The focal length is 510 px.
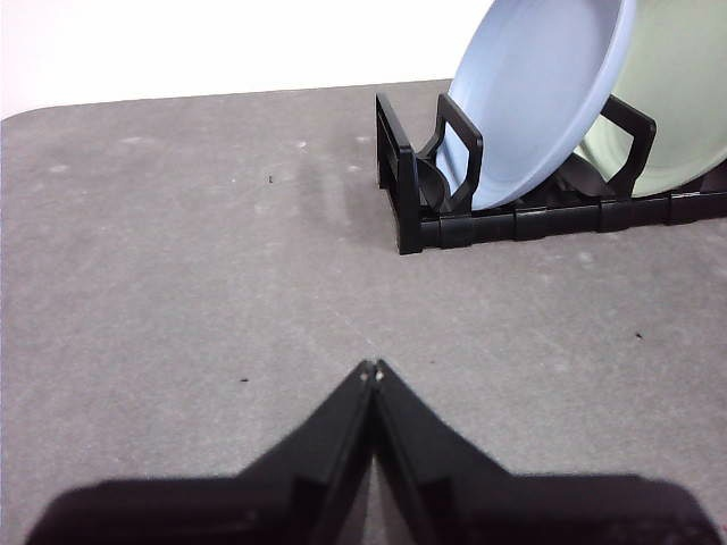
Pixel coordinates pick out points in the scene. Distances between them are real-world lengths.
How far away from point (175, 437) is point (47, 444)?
0.197ft

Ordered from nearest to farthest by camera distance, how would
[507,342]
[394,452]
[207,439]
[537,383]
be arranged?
[394,452], [207,439], [537,383], [507,342]

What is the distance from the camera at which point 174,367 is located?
281 millimetres

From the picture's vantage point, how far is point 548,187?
0.394 m

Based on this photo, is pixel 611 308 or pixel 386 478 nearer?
pixel 386 478

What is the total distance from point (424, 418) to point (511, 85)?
1.209 ft

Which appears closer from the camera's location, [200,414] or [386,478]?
[386,478]

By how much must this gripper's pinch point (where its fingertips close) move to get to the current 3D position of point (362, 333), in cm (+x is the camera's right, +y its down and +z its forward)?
(-0.5, 0.8, 16.5)

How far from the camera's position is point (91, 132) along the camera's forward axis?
0.580m

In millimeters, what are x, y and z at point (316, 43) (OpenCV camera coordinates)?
(-71, -293, 659)

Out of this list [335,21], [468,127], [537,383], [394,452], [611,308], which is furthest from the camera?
[335,21]

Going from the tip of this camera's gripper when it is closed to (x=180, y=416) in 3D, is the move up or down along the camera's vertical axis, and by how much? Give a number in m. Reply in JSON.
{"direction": "down", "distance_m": 0.043}

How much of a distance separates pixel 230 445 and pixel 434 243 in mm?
196

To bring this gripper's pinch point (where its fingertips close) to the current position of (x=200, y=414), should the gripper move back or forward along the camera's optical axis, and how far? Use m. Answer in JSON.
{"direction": "forward", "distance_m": 0.121}

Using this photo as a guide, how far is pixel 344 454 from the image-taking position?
0.285 ft

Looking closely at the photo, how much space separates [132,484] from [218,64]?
0.688 meters

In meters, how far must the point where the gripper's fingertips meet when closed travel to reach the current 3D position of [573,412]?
0.154

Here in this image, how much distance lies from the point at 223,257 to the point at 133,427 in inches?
5.72

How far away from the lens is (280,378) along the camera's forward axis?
0.891 feet

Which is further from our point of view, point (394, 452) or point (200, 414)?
point (200, 414)

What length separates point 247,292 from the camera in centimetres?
33.2

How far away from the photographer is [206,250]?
0.373 metres

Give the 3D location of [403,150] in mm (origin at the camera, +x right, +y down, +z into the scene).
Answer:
(20, -79, 333)

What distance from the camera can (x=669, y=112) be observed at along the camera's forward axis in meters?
0.383

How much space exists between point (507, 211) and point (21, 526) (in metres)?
0.320

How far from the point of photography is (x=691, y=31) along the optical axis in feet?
1.239

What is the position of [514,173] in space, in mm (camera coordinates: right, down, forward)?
(100, -71, 364)
